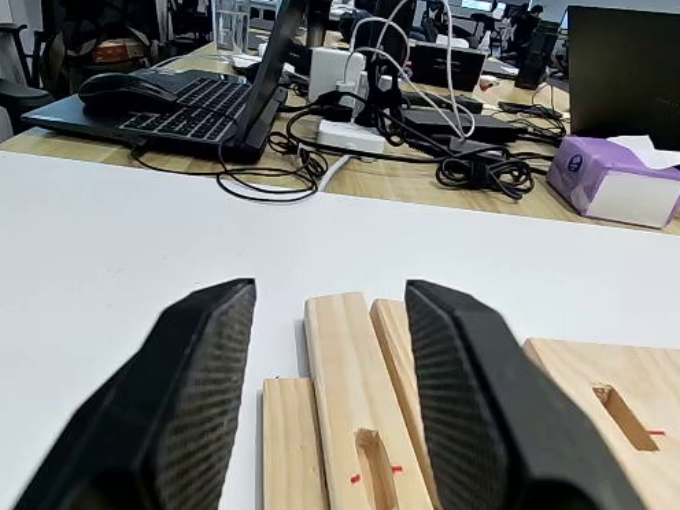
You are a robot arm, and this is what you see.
1. What's the z-distance of pixel (656, 140) from the camera?
About 657 millimeters
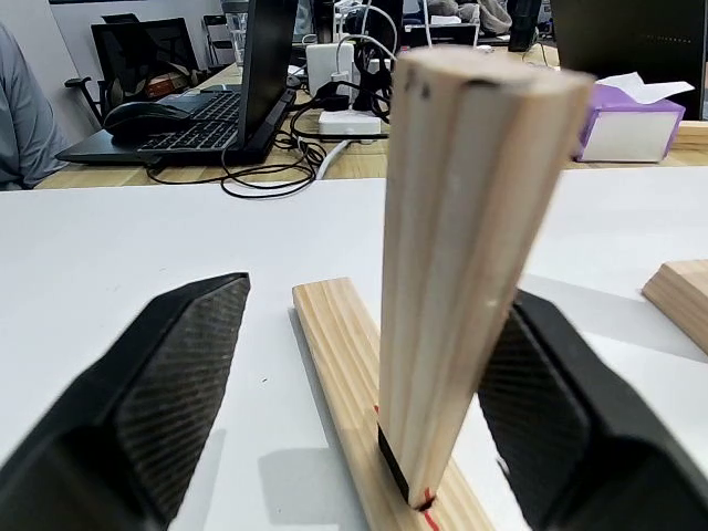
2. What's the z-distance of pixel (252, 395) from the camera?
About 170 millimeters
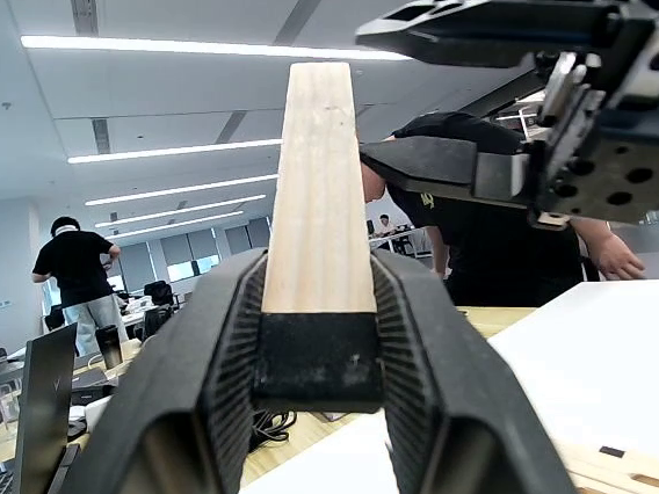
3. What's the z-distance of pixel (574, 171) from the camera?
About 117 millimeters
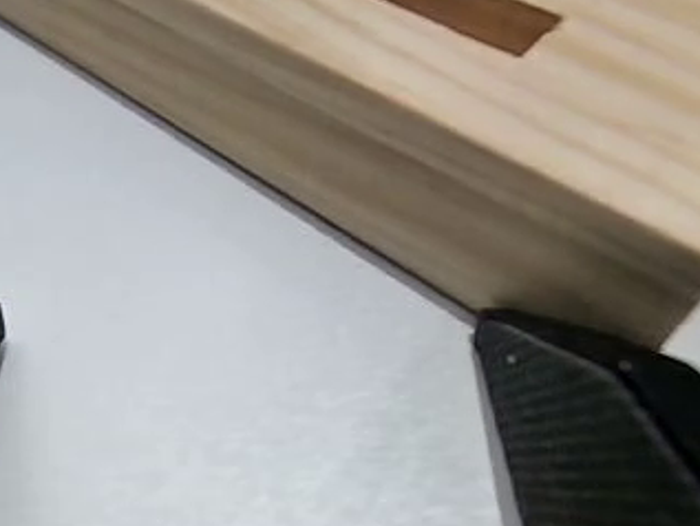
4. What's the z-distance of pixel (599, 312) from the camera?
About 96 millimeters
